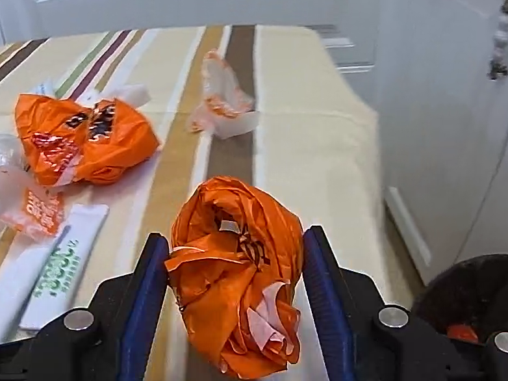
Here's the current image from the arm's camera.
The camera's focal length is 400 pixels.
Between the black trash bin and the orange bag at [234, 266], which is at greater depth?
Probably the black trash bin.
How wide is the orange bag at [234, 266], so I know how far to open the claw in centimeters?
Looks like 3.5 cm.
